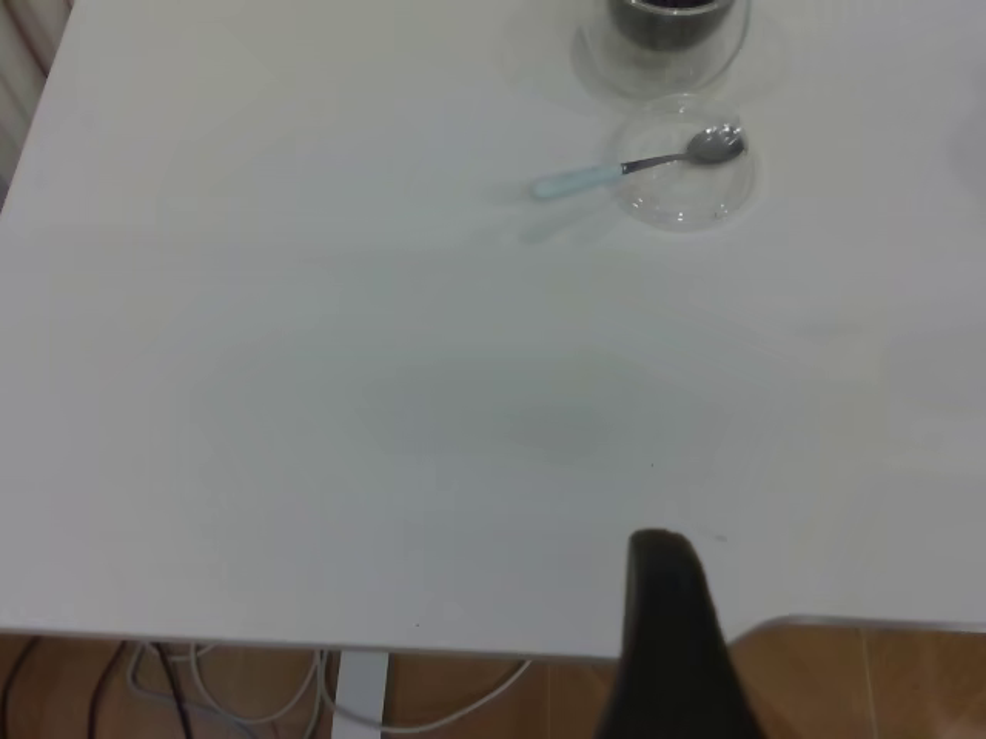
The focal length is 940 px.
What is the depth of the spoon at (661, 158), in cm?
56.7
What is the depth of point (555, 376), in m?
0.51
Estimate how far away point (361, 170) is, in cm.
57.0
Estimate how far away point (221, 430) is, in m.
0.50
